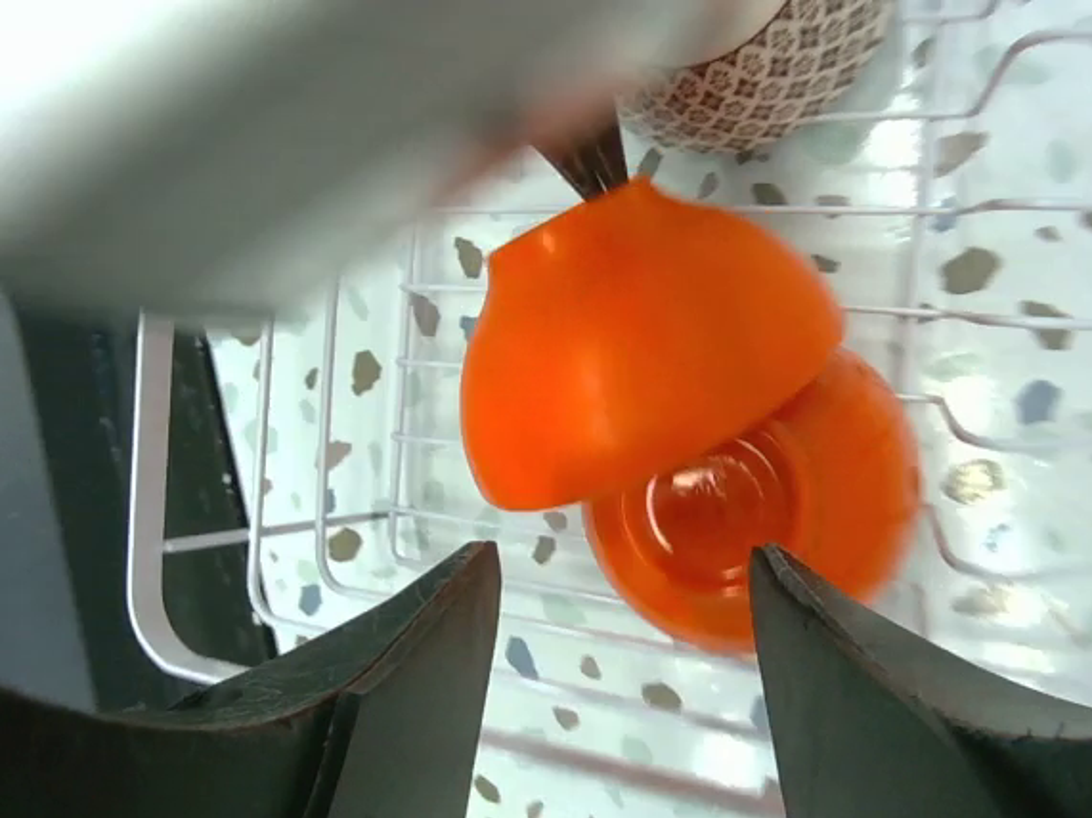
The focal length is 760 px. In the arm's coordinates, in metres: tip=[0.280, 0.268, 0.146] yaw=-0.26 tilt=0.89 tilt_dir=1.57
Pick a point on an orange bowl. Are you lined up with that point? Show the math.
Orange bowl: at (647, 323)
Spot straight below the gripper: (684, 532)
Error right in the image ≈ 0.000 m
Error up in the image ≈ 0.050 m
Image right, in the arm's axes = (cos(yaw), sin(yaw)) = (cos(-0.26), sin(-0.26)) = (0.966, -0.257)
Image up, in the arm's axes = (-sin(yaw), cos(yaw)) = (0.257, 0.966)
Move = error right × image right + error up × image up = 0.000 × (0.966, -0.257) + 0.050 × (0.257, 0.966) = (0.013, 0.048) m
New position = tip + move = (0.280, 0.268) + (0.013, 0.048) = (0.293, 0.316) m
Length of the move = √(0.013² + 0.048²) = 0.050 m
Lined up (within 0.02 m)? 0.050 ≥ 0.02, so no
